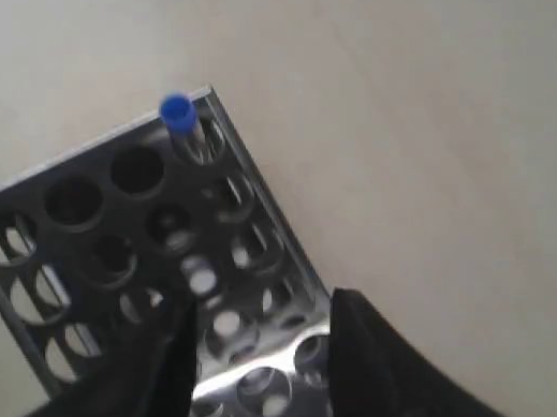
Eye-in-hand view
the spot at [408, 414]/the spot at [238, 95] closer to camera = spot at [408, 414]
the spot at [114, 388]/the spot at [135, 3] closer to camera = spot at [114, 388]
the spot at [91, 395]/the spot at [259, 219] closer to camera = spot at [91, 395]
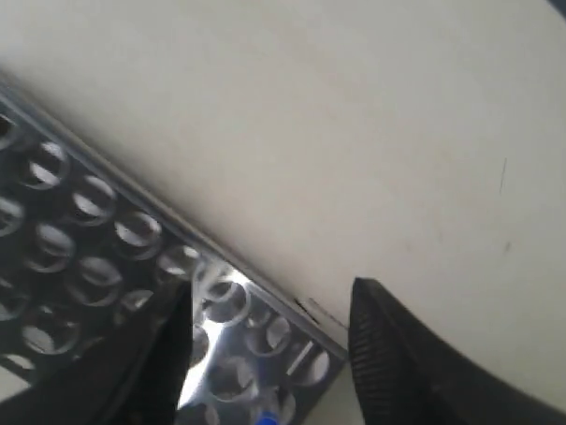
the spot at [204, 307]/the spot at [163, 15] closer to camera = spot at [204, 307]
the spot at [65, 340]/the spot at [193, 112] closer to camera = spot at [65, 340]
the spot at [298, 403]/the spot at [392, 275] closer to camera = spot at [298, 403]
